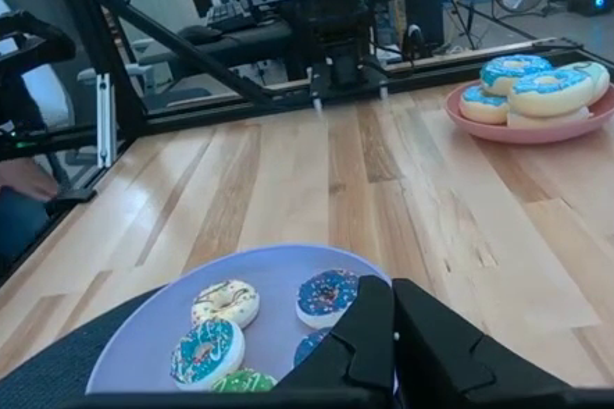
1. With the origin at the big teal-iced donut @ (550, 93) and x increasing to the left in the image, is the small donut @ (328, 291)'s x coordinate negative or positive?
positive
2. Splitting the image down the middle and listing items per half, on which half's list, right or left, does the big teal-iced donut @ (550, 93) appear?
right
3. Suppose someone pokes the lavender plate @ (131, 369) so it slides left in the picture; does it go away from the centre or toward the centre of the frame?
away from the centre
